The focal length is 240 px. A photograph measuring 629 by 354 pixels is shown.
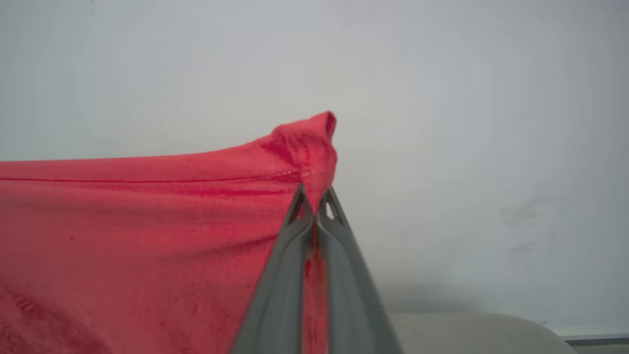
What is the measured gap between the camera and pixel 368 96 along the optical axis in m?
0.366

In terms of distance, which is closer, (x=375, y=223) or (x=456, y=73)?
(x=456, y=73)

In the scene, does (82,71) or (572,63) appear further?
(82,71)

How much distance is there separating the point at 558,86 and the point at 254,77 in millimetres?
452

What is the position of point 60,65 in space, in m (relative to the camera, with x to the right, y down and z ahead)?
(-0.429, -0.184, 0.381)

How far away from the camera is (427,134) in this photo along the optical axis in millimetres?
387

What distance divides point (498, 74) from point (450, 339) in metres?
0.379

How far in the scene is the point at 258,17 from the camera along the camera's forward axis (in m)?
0.331

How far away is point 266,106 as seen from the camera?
384 mm

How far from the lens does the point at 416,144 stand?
39.7 centimetres

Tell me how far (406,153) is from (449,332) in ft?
0.890

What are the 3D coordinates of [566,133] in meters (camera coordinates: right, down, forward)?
(0.404, -0.064, 0.364)

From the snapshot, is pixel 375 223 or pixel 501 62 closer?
pixel 501 62

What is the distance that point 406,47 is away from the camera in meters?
0.333

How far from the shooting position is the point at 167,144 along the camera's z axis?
42.8cm

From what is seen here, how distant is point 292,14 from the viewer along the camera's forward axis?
327mm

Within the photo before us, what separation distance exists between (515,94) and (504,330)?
341 mm

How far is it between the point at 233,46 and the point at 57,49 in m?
0.317

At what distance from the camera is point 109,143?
434mm

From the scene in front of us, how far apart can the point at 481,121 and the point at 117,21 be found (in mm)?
578

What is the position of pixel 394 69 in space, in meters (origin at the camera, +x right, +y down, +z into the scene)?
(0.118, -0.153, 0.347)
